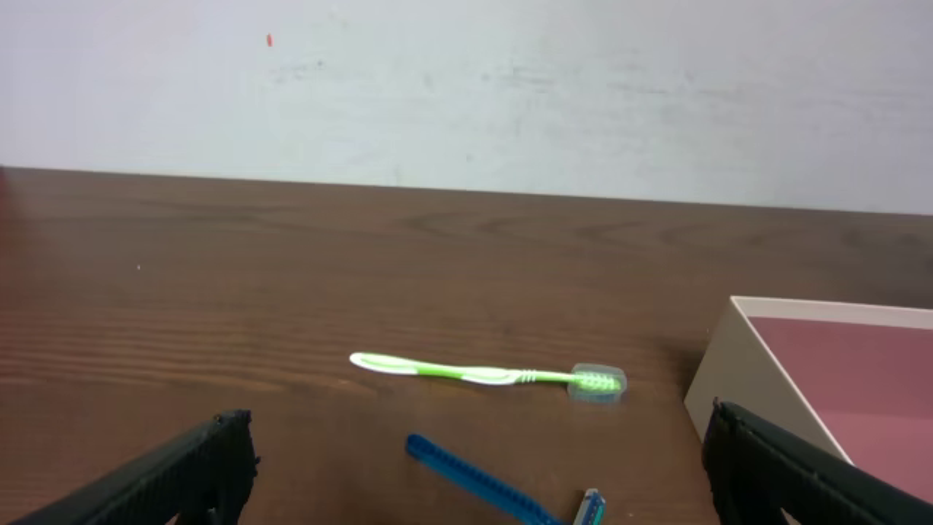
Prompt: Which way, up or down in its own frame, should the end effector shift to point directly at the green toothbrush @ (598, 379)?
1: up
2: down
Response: 2

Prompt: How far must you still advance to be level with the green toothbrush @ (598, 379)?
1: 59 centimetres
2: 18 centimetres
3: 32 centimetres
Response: 2

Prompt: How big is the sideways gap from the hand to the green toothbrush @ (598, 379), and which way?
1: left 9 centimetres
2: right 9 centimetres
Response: 2

